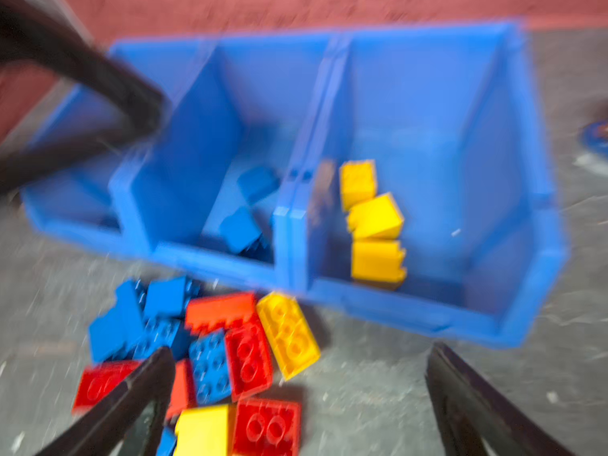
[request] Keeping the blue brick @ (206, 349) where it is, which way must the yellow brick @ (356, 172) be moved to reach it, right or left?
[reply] left
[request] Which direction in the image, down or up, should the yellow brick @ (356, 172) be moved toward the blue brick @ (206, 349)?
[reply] down
